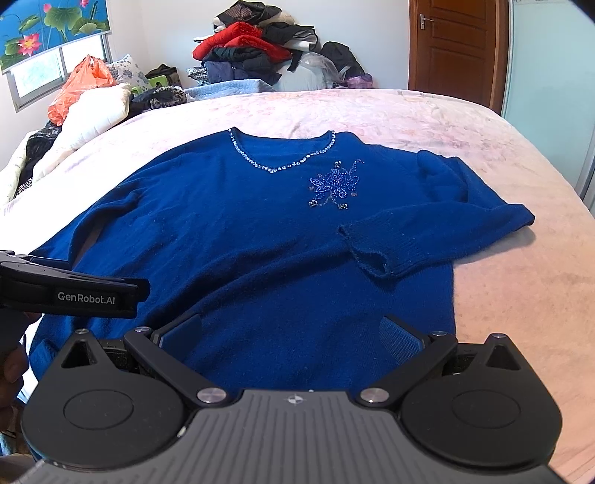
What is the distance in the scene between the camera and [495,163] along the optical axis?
34.6 centimetres

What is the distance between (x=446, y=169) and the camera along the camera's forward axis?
0.27 meters

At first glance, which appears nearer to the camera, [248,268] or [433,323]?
[433,323]

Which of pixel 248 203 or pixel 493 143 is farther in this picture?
pixel 493 143

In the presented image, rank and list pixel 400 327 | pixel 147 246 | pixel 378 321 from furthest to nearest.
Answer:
pixel 147 246
pixel 378 321
pixel 400 327

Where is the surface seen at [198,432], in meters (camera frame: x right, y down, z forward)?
(-0.019, 0.035, 0.043)

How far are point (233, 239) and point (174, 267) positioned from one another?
6.4 centimetres

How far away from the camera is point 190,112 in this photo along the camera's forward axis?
68.2 centimetres

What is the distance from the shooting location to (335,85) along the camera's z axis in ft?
5.90

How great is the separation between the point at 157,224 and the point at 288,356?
0.22 m

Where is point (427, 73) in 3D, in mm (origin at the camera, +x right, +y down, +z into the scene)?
(1111, -1480, 1776)

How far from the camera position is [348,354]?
0.567ft

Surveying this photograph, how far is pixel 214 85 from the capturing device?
979 mm

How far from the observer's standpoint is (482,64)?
1.53 meters

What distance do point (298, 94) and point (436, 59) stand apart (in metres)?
1.88

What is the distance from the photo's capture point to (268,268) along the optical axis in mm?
224

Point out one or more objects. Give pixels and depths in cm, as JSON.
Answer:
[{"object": "beaded flower", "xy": [335, 184], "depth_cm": 32.7}, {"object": "pink bedspread", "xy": [428, 115], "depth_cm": 51.1}]

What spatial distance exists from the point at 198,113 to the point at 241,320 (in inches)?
26.21
